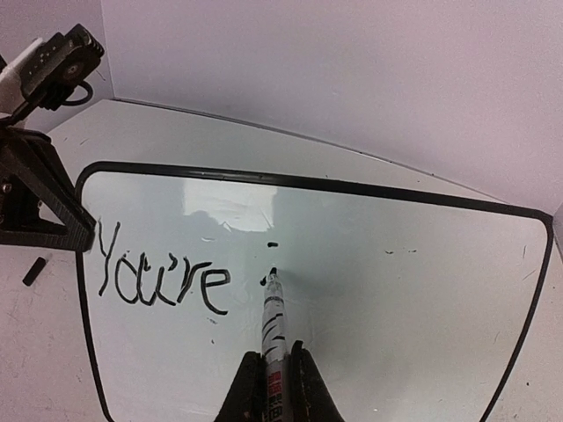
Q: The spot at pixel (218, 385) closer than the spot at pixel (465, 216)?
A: No
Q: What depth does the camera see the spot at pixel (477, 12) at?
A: 334 millimetres
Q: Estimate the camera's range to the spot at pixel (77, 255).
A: 155 millimetres
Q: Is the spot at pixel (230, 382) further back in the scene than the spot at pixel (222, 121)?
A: No
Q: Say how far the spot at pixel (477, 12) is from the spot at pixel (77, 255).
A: 588 millimetres
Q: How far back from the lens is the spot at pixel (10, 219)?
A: 141 millimetres
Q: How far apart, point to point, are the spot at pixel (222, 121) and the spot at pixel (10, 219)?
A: 515 millimetres
